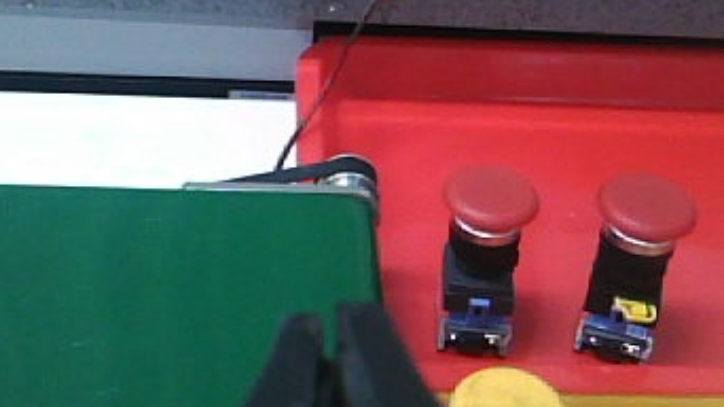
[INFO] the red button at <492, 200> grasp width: 1.4 inches
